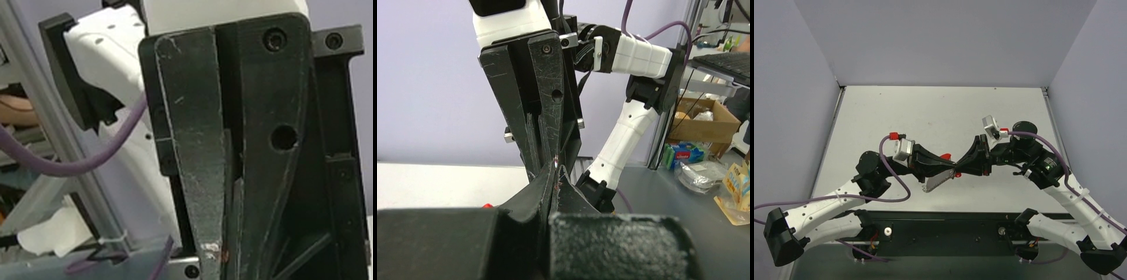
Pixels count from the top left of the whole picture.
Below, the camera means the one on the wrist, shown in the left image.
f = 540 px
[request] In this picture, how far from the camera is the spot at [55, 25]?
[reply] around 490 millimetres
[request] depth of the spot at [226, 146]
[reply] around 155 millimetres
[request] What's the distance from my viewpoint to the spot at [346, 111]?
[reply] around 177 millimetres
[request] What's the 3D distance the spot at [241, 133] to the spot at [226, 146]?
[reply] around 7 millimetres
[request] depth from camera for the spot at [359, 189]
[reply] around 173 millimetres
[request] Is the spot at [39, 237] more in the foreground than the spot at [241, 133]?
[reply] no
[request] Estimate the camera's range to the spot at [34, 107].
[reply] around 733 millimetres
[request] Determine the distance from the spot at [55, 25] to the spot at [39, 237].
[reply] around 546 millimetres
